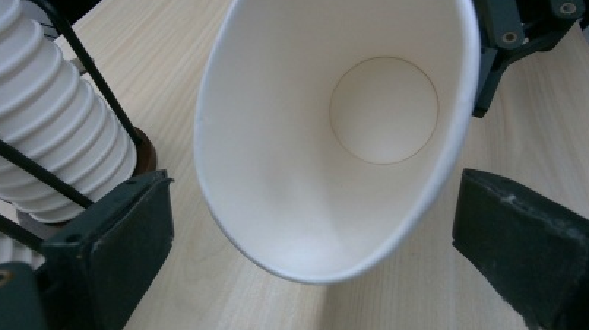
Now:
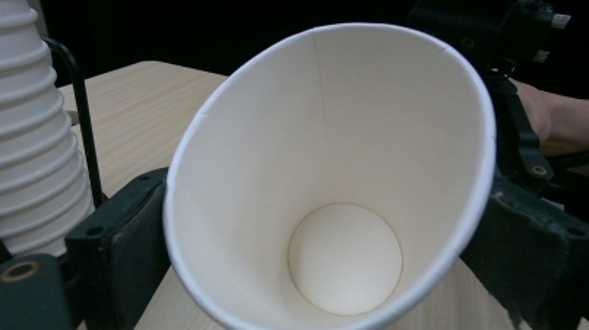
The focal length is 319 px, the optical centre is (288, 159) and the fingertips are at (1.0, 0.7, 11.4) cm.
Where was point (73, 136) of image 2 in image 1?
[86, 84]
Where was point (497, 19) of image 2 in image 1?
out of view
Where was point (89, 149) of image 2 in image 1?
[106, 92]
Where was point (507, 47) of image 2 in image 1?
out of view
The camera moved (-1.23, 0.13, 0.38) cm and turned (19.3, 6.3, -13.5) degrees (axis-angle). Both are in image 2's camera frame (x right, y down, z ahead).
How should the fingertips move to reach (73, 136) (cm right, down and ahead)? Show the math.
Same point in image 1: (86, 84)
Lens distortion: small, but there's too little parallax to triangulate reliably
Depth by eye ≈ 19.8 cm
Right of the camera ≈ -13.5 cm
Down from the camera ≈ -1.5 cm
Offset = (right, down, depth) - fingertips = (-13.5, -1.5, 19.8) - (1.0, 0.7, 11.4) = (-14.5, -2.2, 8.4) cm
If I closed now, would that point be between the fingertips? no
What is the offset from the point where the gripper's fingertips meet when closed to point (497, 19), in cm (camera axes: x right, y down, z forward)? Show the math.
Same point in image 1: out of view, so can't triangulate
Depth by eye ≈ 14.2 cm
Right of the camera ≈ 9.5 cm
Down from the camera ≈ -6.3 cm
Offset = (right, down, depth) - fingertips = (9.5, -6.3, 14.2) - (1.0, 0.7, 11.4) = (8.5, -7.0, 2.8) cm
If I closed now, would that point be between the fingertips? no
